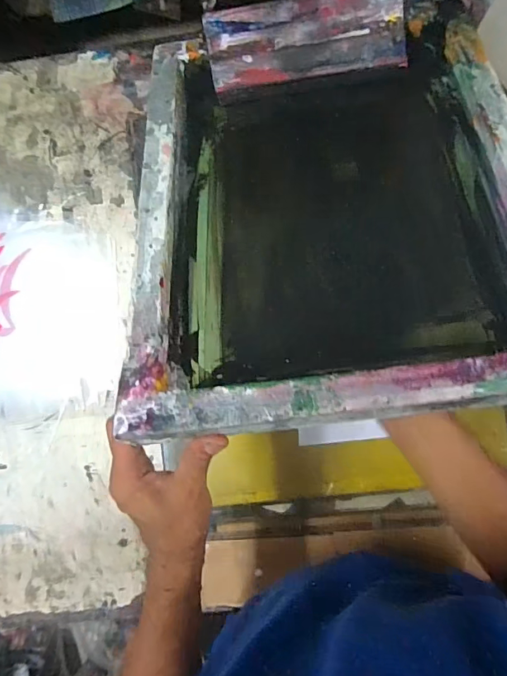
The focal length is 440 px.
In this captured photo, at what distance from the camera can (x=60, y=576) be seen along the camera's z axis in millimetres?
573

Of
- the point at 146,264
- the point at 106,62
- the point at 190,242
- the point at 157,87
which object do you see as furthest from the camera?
the point at 106,62

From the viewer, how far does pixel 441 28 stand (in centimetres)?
44.5

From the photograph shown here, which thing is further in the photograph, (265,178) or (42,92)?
(42,92)

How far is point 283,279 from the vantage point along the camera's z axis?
0.388 meters

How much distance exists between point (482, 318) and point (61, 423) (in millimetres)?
500

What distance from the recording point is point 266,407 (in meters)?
0.310

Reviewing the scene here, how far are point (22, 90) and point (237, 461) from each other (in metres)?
0.558

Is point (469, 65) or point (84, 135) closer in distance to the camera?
point (469, 65)

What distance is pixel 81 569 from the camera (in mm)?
571

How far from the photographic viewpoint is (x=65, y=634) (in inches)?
52.09

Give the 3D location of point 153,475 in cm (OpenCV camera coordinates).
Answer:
(-7.5, 10.3, 35.2)

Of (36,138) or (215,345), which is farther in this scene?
(36,138)

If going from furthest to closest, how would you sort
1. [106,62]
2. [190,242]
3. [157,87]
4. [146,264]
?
[106,62], [157,87], [190,242], [146,264]

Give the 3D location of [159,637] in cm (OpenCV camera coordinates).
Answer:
(-6.9, 22.5, 35.7)

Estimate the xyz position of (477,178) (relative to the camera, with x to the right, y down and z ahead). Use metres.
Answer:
(0.216, -0.156, 0.398)

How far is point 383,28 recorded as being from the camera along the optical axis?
0.443m

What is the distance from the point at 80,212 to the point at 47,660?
4.218 feet

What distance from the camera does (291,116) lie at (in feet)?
1.527

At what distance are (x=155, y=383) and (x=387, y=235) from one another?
0.241m

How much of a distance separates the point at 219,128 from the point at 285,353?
284 mm

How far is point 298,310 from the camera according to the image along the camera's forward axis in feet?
1.226
